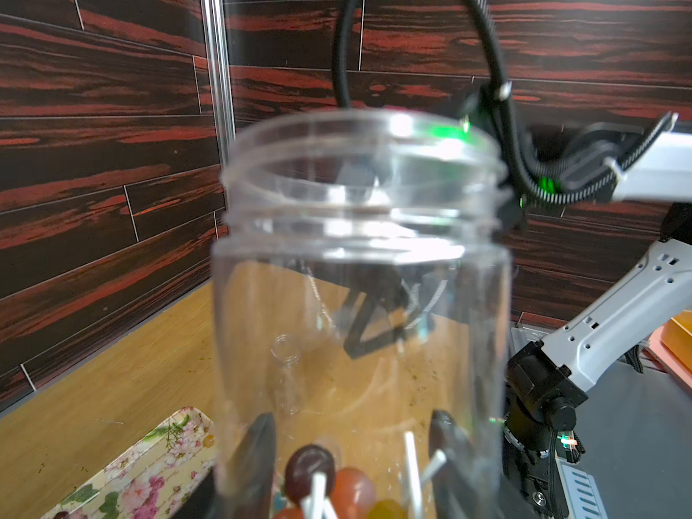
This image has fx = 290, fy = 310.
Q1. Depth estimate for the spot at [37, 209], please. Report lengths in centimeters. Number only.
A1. 44.2

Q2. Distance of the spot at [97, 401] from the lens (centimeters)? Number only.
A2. 45.6

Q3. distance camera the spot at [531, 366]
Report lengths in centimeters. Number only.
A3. 39.7

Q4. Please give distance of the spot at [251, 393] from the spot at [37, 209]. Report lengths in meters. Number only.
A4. 0.595

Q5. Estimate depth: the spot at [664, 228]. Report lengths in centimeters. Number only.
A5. 35.2

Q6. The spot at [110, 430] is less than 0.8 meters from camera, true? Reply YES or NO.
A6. YES

